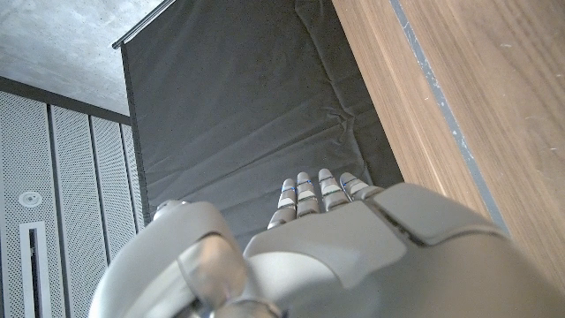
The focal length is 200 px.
1. Work out how much farther the point at (x=71, y=64) lies from the camera than the point at (x=136, y=125) does.
A: 226 mm
B: 430 mm
A
2. the camera and the point at (x=222, y=27) less than 400 mm apart?
A: Yes
B: No
B
3. How far does the camera sit from the point at (x=315, y=173)?
A: 558 mm
B: 903 mm
A
4. How far does the point at (x=66, y=146) lie from the point of view of this shot?
A: 1145 mm
B: 1790 mm
C: 733 mm
A
5. Determine whether the point at (x=78, y=61) is positioned farther from the camera than the point at (x=183, y=104).
A: No
B: Yes
B
